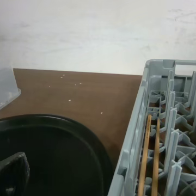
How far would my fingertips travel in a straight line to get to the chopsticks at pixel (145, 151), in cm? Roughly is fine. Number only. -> 22
